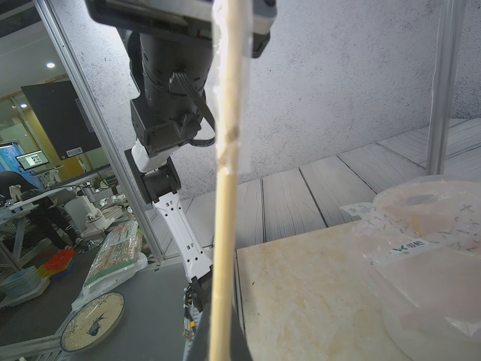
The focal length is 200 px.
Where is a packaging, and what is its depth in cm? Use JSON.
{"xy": [428, 247], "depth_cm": 24.0}
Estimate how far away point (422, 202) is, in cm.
34.4
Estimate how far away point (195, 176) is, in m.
0.69
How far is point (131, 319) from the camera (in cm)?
56.6
